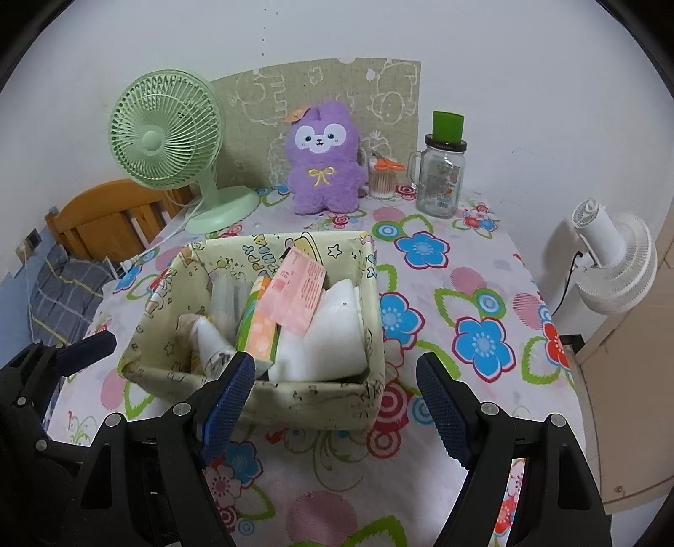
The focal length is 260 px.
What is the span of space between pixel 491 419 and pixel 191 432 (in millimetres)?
96

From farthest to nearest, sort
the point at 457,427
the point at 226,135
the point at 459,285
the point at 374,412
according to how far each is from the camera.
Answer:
the point at 226,135
the point at 459,285
the point at 374,412
the point at 457,427

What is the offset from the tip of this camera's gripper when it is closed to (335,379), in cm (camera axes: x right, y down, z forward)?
(-0.1, 2.0, 2.6)

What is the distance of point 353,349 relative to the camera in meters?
0.159

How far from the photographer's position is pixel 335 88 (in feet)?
1.296

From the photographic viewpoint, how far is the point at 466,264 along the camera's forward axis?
0.339 m

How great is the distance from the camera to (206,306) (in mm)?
271

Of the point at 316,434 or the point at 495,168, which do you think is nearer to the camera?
the point at 316,434

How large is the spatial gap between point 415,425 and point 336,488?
0.089m

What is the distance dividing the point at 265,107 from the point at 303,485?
0.611 metres

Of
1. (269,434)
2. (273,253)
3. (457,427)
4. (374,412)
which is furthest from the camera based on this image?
(273,253)

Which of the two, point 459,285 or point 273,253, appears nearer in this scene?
point 273,253

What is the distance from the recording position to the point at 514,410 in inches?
7.52

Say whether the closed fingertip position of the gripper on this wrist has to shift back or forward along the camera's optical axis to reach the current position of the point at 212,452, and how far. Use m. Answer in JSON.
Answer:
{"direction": "back", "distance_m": 0.066}

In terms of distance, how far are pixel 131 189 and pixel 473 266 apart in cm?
84.0

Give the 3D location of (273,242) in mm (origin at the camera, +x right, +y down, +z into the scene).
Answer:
(-59, -44, 243)

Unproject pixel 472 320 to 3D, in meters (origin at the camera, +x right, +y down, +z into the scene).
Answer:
(0.161, 0.038, 0.272)

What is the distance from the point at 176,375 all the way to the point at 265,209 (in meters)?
0.409

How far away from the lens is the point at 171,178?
0.338 metres

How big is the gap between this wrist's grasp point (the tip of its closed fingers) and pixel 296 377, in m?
0.047

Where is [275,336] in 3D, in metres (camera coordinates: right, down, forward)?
(-0.042, 0.034, 0.179)

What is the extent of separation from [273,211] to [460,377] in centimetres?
42.1

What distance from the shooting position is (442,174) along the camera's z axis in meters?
0.370

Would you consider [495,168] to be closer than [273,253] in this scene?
No

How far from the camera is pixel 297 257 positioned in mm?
229

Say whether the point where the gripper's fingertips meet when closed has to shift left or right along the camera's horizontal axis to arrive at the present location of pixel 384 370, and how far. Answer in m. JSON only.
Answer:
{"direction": "right", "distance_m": 0.027}

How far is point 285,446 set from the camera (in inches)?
7.63
